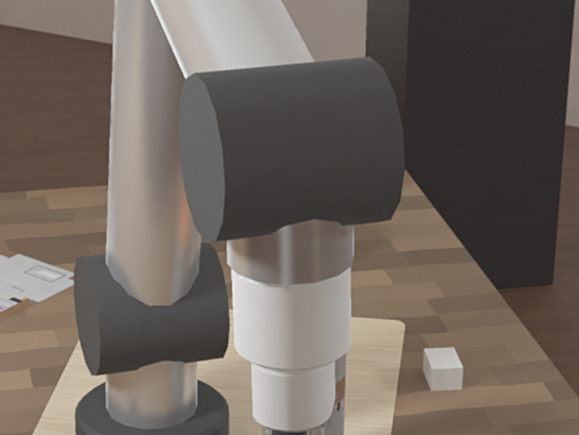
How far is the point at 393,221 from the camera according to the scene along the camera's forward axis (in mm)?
1996

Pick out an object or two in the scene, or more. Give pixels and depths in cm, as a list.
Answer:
- block (442, 369): 163.4 cm

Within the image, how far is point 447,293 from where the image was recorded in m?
1.830

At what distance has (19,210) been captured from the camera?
2.009 meters

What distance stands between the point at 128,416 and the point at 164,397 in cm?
3.5

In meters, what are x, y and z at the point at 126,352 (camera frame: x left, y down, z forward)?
(0.131, 0.108, 1.453)

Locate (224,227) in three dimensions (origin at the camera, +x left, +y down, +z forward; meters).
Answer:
(0.037, 0.006, 1.027)

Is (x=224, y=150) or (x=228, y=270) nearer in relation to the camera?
(x=224, y=150)

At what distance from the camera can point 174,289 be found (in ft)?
4.741

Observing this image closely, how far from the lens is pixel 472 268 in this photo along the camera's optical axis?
1.885m

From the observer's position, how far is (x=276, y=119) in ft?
3.336

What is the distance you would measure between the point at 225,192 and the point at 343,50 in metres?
3.538

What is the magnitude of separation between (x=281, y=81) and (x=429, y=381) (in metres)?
0.668

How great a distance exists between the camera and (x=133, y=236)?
1411 mm

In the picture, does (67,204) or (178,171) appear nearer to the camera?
(178,171)

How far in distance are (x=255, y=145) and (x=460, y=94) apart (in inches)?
90.92

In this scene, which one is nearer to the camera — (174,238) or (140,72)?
(140,72)

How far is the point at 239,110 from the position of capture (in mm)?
1013
